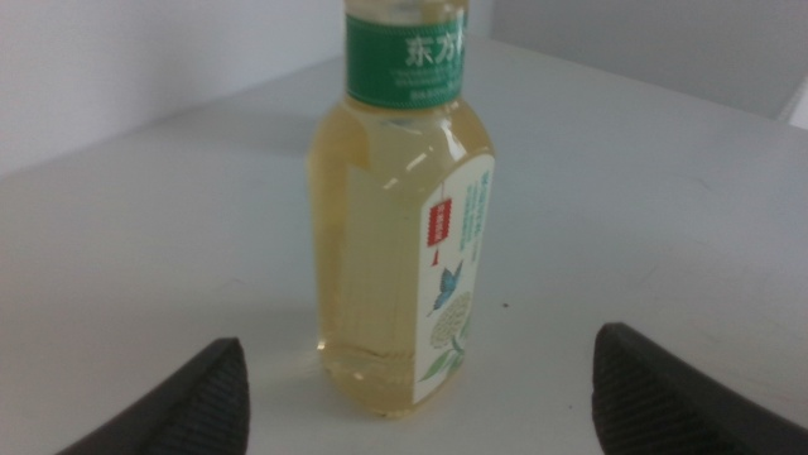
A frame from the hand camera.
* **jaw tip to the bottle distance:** 0.085m
